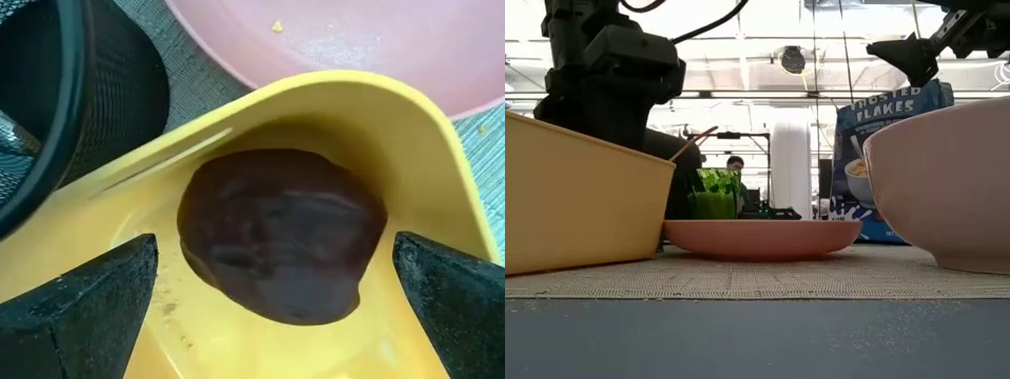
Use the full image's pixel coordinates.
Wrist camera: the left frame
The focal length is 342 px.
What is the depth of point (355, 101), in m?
0.095
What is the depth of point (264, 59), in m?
0.133
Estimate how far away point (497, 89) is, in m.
0.130
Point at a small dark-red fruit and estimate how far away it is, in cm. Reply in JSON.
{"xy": [282, 234], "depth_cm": 11.0}
